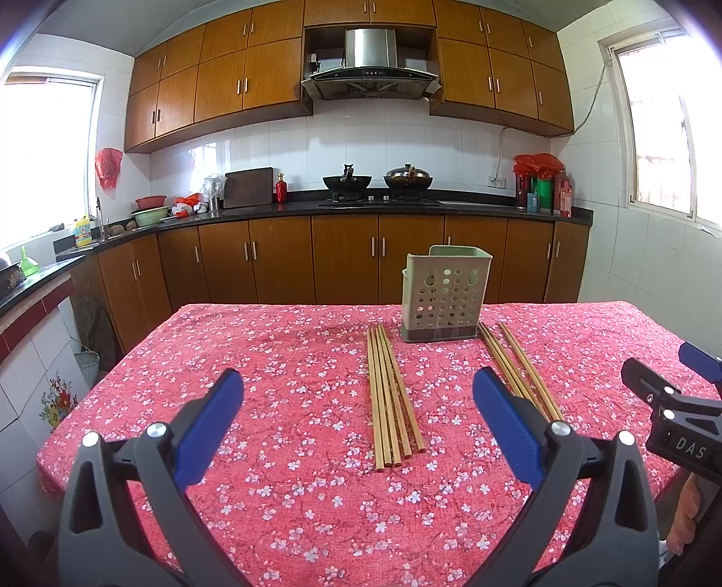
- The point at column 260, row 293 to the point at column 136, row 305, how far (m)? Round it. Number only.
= 0.9
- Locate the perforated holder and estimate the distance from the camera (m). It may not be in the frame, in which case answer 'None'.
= column 444, row 294, 0.4 metres
